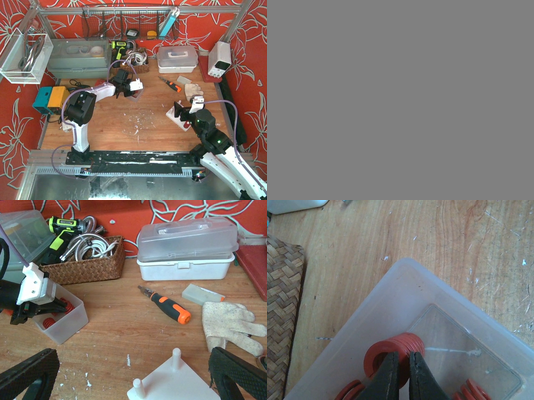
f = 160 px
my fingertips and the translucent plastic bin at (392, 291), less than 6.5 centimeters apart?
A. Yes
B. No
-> A
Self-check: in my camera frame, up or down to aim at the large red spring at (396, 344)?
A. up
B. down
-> A
